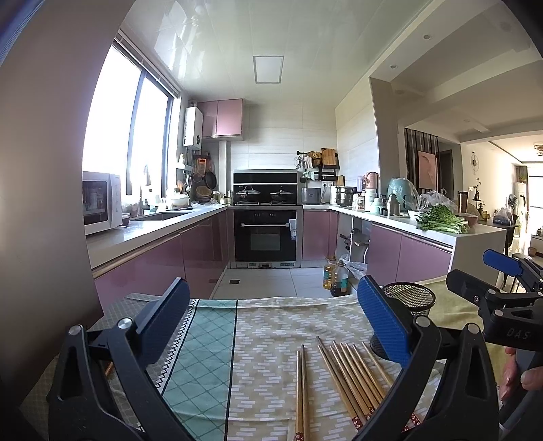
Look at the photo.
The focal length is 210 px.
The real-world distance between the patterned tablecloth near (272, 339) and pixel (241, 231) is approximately 2.23 metres.
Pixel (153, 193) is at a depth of 1.60 metres.
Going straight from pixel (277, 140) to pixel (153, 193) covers 1.94 metres.
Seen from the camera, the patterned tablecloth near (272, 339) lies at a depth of 0.30 metres.
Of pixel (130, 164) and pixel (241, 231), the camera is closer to pixel (130, 164).
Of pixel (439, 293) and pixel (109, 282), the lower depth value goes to pixel (439, 293).
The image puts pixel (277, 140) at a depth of 2.91 metres.
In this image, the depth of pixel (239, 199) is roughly 2.66 metres.
